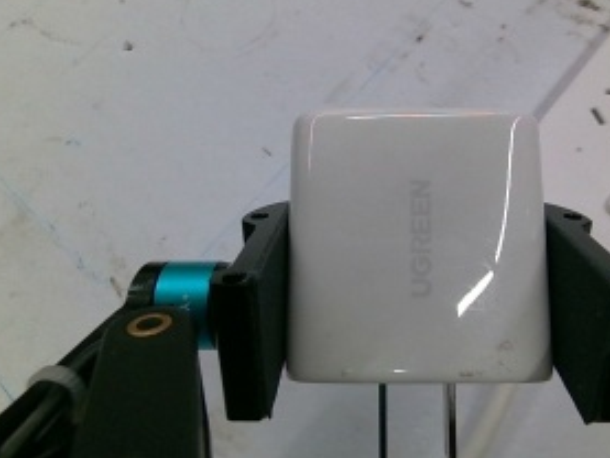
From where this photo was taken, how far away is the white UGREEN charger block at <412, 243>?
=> 0.088 m
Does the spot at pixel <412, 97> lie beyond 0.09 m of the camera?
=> yes
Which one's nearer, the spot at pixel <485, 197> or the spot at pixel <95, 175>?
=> the spot at pixel <485, 197>
